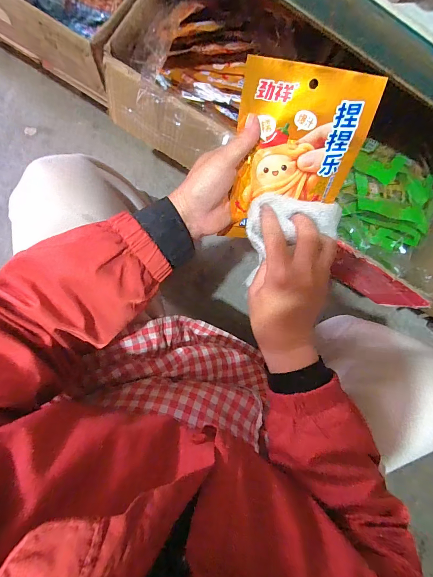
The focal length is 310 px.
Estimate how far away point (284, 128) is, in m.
0.30
